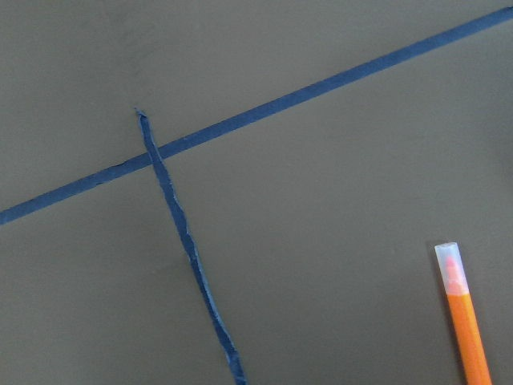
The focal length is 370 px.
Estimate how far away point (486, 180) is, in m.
0.280
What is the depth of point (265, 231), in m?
0.283
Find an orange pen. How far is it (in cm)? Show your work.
Location: (447, 253)
Edge pixels: (452, 317), (474, 312)
Apparent size = sqrt((474 - 452)^2 + (317 - 312)^2) = 23 px
Real size: about 1.7 cm
Depth = focal length * real size / apparent size = 370 * 1.7 / 23 = 27.3 cm
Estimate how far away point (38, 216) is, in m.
0.288
